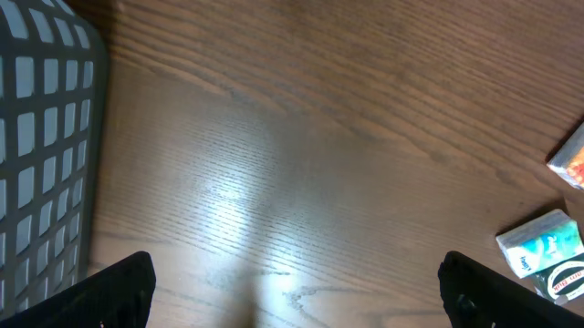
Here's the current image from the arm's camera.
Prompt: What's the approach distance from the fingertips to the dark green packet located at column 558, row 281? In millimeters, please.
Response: about 181 millimeters

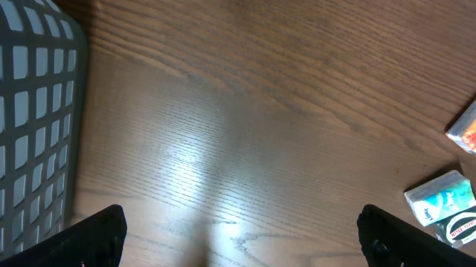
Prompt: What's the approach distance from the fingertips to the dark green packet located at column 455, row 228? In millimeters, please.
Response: about 181 millimeters

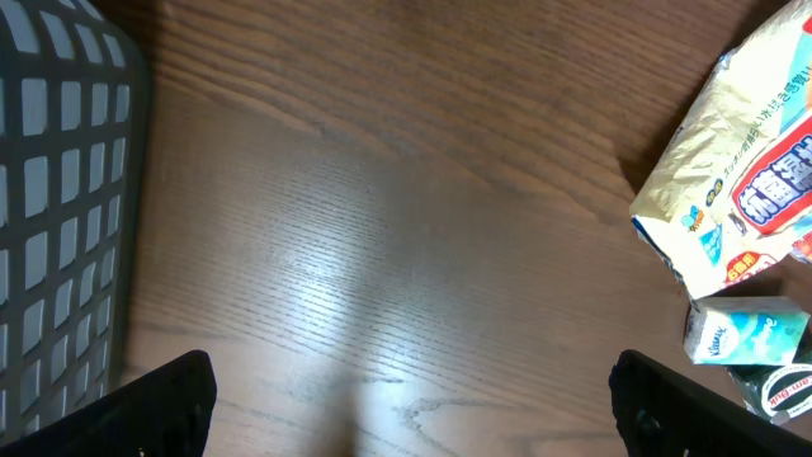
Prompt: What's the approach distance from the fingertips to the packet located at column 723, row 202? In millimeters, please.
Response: about 183 millimeters

